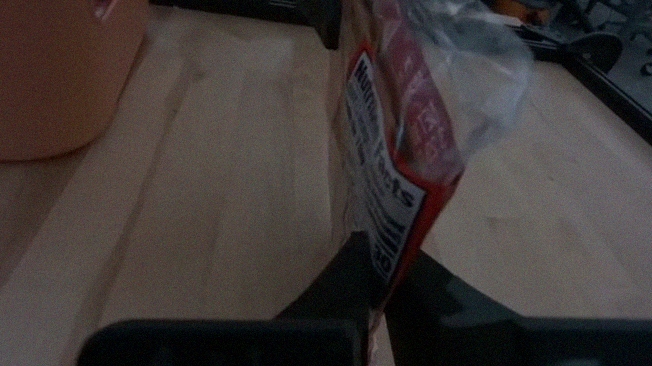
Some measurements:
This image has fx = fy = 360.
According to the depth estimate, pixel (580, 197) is 29.6 centimetres from the camera.
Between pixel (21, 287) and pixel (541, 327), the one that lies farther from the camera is pixel (21, 287).
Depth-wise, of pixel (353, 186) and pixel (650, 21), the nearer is pixel (353, 186).
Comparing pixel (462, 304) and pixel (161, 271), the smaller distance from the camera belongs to pixel (462, 304).
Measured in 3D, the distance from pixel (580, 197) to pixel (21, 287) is 38.2 centimetres.
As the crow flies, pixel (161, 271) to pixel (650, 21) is 409.9 centimetres.
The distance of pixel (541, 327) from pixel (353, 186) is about 7.1 centimetres.
